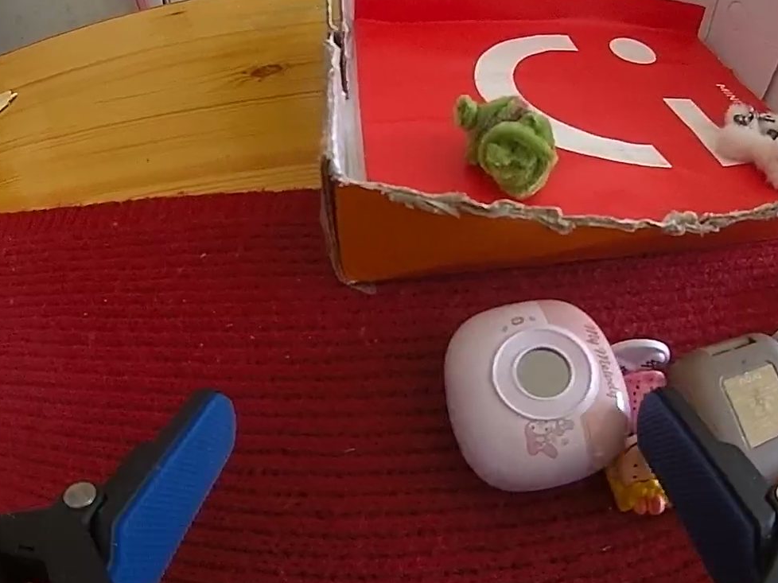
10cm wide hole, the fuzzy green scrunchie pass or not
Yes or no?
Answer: yes
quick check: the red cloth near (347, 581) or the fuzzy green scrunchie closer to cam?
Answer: the red cloth
